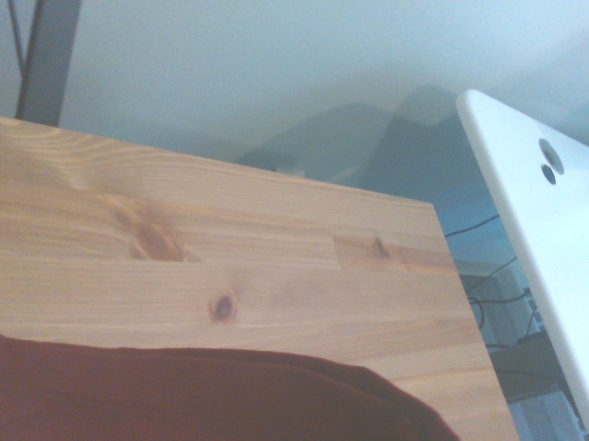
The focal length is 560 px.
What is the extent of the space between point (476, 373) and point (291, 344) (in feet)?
0.766

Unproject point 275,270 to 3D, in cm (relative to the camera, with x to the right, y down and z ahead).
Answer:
(-1.2, 3.3, 41.8)

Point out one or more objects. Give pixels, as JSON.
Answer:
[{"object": "shorts", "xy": [203, 396]}]

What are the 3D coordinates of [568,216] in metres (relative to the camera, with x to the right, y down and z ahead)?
(0.393, -0.015, 0.799)

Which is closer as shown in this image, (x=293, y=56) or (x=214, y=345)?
(x=214, y=345)

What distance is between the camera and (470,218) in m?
1.511

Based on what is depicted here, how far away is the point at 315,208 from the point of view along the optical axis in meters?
0.484

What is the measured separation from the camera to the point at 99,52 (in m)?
0.695

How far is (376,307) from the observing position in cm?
48.0

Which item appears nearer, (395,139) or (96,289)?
(96,289)

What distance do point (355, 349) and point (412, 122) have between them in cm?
66.6

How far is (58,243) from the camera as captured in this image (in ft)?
1.034

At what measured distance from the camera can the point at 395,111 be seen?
3.184 feet

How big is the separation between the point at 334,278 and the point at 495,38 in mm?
574

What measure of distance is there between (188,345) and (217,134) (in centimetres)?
60.8

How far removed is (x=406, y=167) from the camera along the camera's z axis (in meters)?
1.167

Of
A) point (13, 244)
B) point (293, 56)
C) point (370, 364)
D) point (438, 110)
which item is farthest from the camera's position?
point (438, 110)

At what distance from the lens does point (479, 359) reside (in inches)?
21.75
